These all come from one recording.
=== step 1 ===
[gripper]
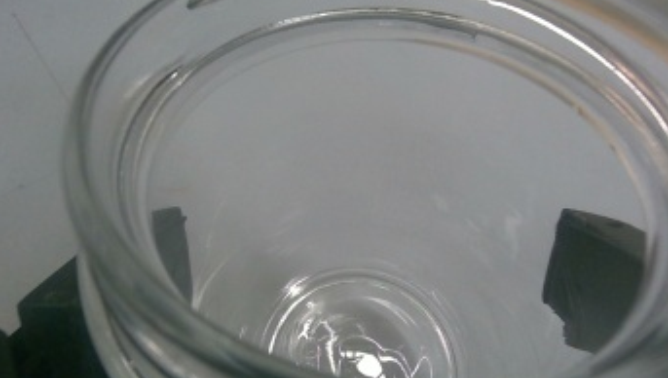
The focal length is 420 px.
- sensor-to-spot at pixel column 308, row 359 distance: 0.18 m
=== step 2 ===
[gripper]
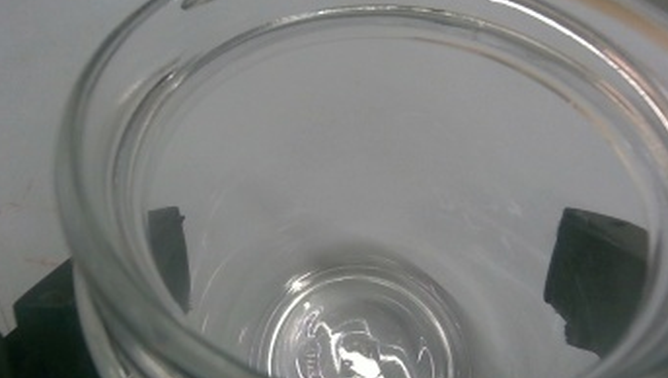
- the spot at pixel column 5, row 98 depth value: 0.21 m
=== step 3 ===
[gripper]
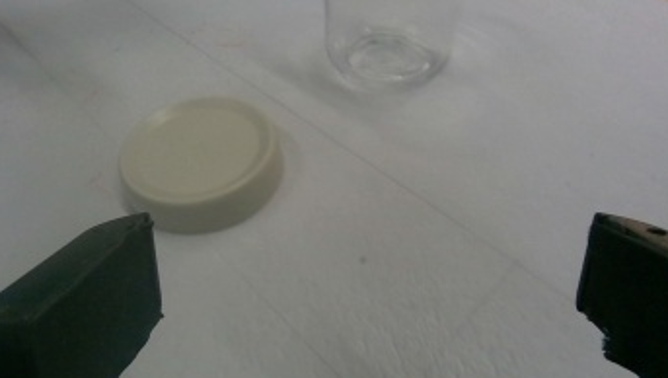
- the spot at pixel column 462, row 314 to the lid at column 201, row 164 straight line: 0.14 m
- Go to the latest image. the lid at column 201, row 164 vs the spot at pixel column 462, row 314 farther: the lid at column 201, row 164
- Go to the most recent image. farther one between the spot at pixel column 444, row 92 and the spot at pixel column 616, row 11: the spot at pixel column 616, row 11
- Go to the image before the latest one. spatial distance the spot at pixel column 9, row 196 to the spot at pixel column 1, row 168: 0.02 m
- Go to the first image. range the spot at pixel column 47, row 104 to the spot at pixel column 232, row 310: 0.19 m
